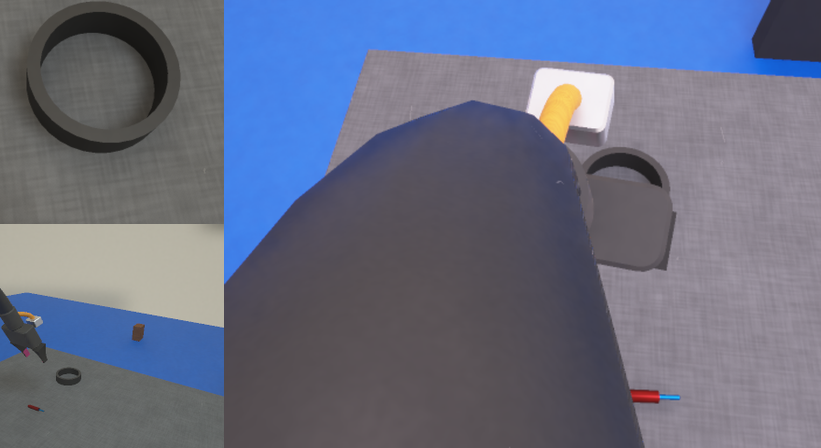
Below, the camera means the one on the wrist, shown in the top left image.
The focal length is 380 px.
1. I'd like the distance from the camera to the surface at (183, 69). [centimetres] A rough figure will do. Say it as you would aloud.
twenty-six centimetres
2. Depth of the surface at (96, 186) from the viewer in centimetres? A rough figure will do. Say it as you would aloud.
twenty-two centimetres
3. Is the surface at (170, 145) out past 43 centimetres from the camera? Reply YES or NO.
NO
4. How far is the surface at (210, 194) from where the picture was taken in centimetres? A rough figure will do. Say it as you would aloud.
twenty-four centimetres
